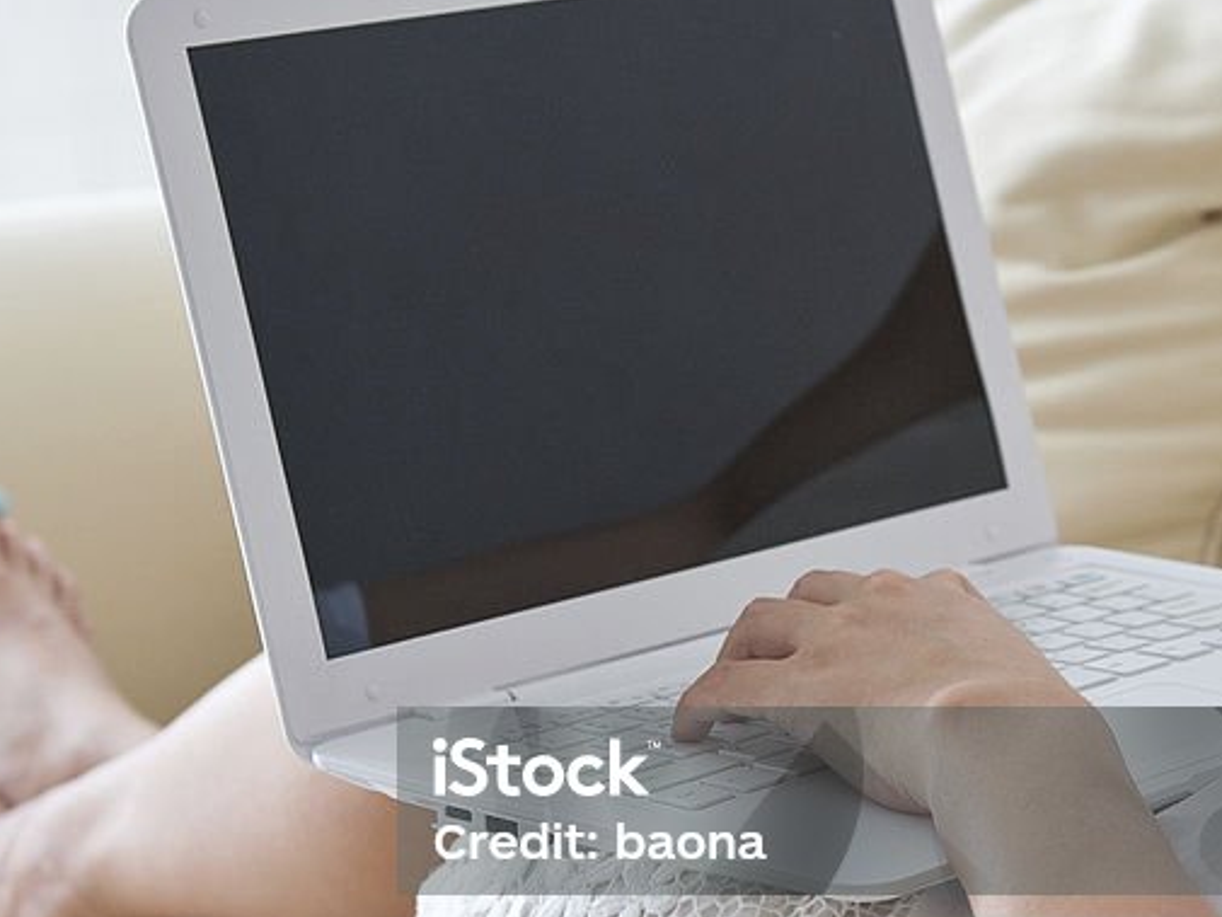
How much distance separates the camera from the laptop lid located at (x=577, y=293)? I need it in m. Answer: around 1.783 meters
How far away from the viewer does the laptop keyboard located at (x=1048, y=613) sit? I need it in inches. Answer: around 72.3 inches
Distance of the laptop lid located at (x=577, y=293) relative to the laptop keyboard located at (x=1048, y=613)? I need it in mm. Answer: around 229 millimeters
